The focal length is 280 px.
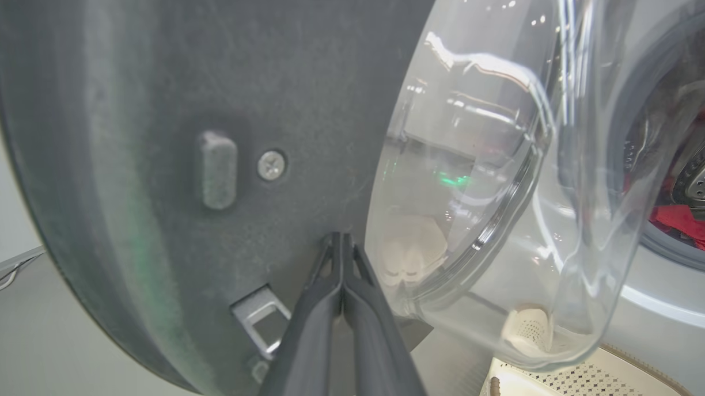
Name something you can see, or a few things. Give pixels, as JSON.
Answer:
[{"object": "washing machine door", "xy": [151, 109]}]

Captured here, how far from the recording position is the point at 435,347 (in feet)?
1.578

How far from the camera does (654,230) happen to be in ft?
1.079

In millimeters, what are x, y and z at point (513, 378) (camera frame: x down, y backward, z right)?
(282, -440, 251)

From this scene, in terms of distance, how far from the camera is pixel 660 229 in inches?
12.81

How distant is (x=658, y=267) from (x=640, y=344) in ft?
0.385

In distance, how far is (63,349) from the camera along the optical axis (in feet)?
1.381

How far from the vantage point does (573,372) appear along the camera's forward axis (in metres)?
0.419

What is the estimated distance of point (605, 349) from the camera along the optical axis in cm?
38.8

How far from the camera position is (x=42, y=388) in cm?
36.8

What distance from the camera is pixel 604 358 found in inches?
15.32

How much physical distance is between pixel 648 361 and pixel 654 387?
0.117 ft

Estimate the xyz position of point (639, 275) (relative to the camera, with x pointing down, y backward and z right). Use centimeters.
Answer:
(9.8, -34.9, 36.2)
